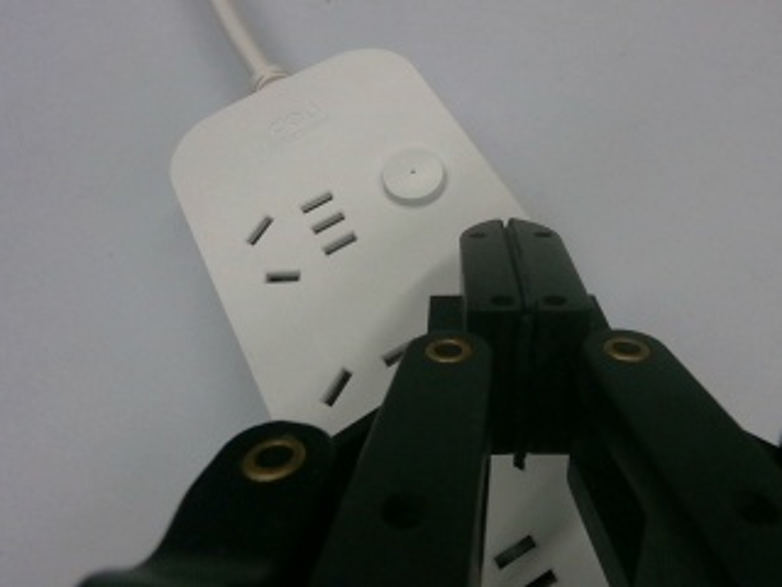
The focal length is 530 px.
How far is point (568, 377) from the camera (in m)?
0.081
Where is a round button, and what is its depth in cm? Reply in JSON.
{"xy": [416, 172], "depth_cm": 12.1}
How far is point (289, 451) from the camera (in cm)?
6.1
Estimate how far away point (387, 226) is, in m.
0.118
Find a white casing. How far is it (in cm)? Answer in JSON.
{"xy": [314, 140], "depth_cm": 12.8}
